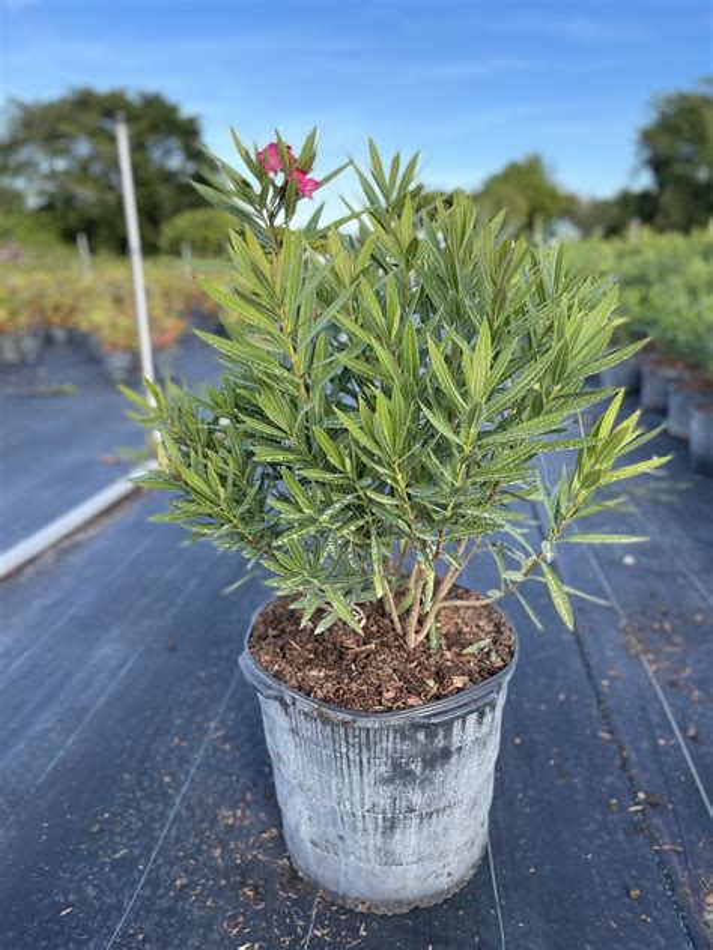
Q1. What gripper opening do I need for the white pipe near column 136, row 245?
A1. 2.4 cm

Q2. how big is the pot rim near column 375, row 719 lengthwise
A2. 26.1 cm

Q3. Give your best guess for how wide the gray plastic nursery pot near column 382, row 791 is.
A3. 25.4 cm

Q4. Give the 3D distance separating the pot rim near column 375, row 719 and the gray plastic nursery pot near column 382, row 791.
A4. 9.6 cm

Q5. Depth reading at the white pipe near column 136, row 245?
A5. 247.3 cm

